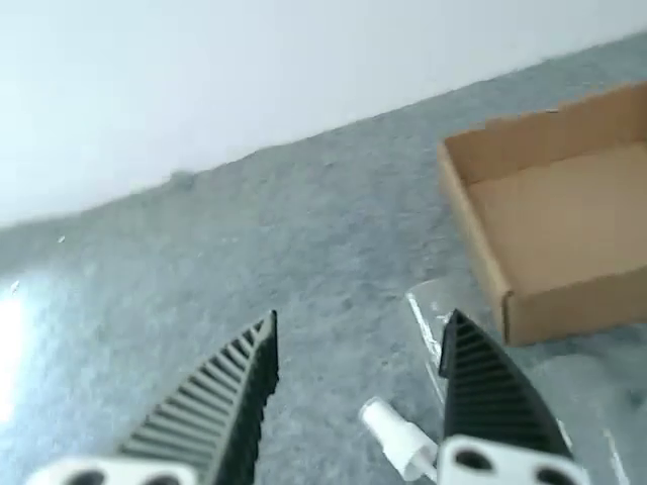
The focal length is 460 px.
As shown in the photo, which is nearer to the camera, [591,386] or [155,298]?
[591,386]

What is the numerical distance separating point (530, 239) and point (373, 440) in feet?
0.569

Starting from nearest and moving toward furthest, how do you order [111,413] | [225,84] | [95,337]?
[111,413]
[95,337]
[225,84]

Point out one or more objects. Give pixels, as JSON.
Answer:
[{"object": "clear bottle", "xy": [430, 314]}]

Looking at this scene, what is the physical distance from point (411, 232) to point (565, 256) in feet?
0.359

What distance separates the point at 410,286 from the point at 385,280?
0.020 meters

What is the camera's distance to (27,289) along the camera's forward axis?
494 mm

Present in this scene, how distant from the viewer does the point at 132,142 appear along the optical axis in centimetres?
52.5

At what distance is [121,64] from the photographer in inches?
18.30

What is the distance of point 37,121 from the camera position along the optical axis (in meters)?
0.501

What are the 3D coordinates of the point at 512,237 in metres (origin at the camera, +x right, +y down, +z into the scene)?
(0.134, -0.005, 0.325)

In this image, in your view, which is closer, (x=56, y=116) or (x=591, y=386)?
(x=591, y=386)

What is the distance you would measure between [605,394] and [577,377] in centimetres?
1.5

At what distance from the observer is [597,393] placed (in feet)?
0.789

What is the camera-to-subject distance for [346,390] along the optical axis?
28.6 cm

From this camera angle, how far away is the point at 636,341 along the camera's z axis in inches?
9.97

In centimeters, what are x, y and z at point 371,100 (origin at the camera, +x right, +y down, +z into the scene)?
(5.3, -16.1, 50.6)

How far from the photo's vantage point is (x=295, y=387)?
299 millimetres
